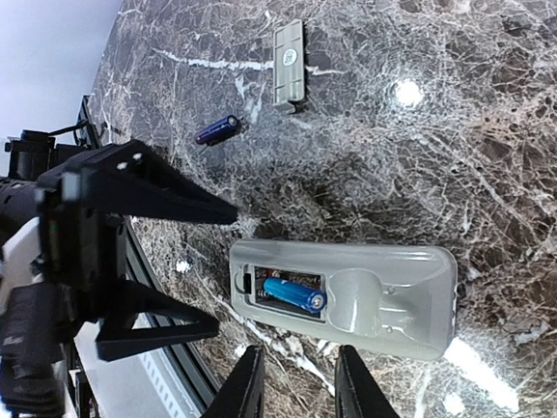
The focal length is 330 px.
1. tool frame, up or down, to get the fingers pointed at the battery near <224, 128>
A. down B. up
B
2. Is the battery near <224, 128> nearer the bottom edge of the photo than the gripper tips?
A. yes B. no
B
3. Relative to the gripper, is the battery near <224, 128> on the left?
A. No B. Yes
B
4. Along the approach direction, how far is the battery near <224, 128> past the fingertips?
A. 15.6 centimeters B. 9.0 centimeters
A
